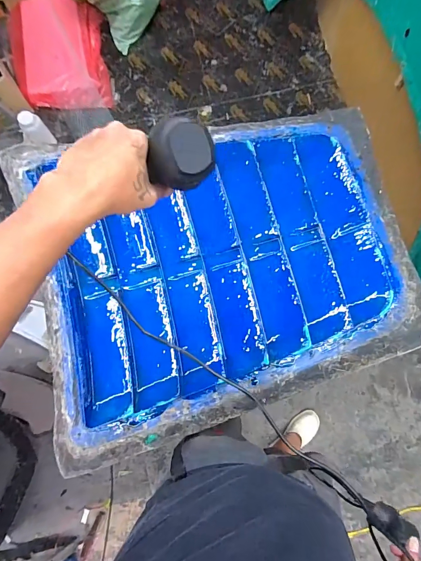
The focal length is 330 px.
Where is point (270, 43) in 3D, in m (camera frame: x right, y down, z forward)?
(0.330, -1.237, 1.863)

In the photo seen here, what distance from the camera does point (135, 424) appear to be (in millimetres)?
614

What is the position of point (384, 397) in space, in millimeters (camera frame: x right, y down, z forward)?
(776, 523, 1326)

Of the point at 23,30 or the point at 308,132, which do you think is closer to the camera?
the point at 308,132

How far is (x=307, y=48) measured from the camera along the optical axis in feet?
6.016

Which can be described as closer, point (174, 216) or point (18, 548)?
point (174, 216)

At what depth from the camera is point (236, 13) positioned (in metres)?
1.899

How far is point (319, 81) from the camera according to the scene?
1778mm

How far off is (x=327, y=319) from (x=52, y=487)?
134.1 centimetres

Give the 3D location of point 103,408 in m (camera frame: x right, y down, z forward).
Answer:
(-0.205, 0.251, 0.626)

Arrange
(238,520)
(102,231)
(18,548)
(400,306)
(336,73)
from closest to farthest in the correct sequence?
1. (238,520)
2. (400,306)
3. (102,231)
4. (18,548)
5. (336,73)

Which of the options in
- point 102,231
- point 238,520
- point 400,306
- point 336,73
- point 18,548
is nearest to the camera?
point 238,520

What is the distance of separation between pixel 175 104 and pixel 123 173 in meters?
1.621

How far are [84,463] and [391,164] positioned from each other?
1.674 meters

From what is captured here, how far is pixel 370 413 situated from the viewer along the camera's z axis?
51.64 inches

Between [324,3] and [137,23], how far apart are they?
0.943m

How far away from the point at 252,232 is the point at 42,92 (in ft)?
5.179

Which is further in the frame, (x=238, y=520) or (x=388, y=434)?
(x=388, y=434)

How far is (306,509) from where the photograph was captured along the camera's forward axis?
1.026 feet

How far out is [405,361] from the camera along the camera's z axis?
1351mm

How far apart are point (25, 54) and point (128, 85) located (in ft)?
1.643

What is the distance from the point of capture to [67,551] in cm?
121.9

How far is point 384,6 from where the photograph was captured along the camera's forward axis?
1.291 m
